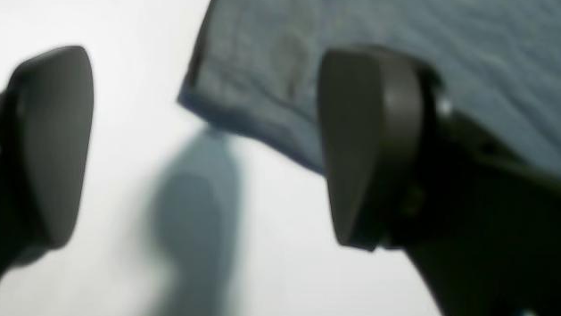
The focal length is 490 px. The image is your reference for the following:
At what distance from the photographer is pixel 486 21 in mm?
282

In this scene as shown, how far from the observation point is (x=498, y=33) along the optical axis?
289mm

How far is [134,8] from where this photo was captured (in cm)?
13.3

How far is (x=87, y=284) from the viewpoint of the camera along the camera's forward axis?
12.1cm

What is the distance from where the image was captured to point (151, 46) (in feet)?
0.45
